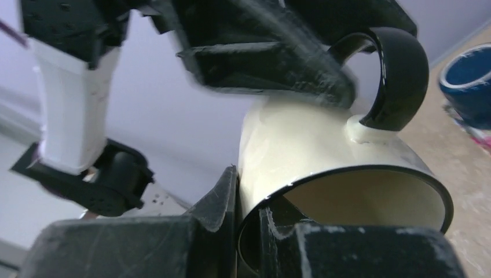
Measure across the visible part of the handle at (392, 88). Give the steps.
Physical size ≈ 3.4 cm
Edge pixels: (367, 29), (407, 122)
Apparent size = √((407 − 367)² + (122 − 29)²) = 101 px
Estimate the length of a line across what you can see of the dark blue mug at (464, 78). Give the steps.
Physical size ≈ 9.9 cm
Edge pixels: (464, 51), (464, 122)
Apparent size = 122 − 51 = 71 px
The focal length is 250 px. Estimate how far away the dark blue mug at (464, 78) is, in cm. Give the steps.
Depth = focal length × physical size / apparent size = 250 × 9.9 / 71 = 34.9 cm
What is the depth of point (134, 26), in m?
0.530
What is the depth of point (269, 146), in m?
0.098
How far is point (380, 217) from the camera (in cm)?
11.9
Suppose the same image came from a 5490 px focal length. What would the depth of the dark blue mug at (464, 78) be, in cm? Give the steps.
Depth = focal length × physical size / apparent size = 5490 × 9.9 / 71 = 765.5 cm
